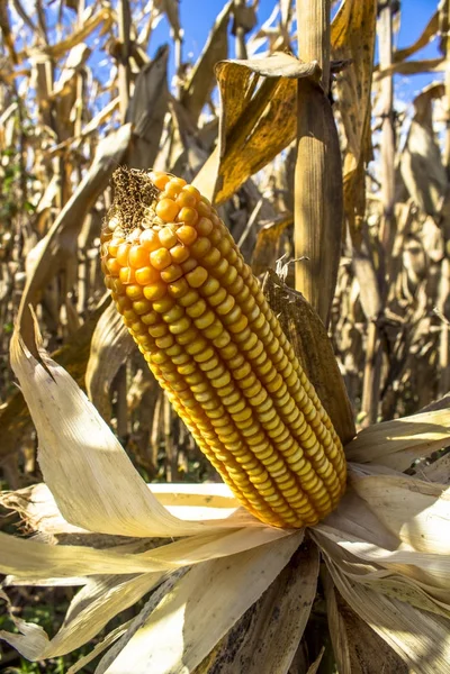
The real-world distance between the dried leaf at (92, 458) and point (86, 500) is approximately 18mm.
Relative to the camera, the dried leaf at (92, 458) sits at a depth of 386mm.
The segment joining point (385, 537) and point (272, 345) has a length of 112mm.
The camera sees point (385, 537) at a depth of 426mm.
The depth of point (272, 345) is 393mm.
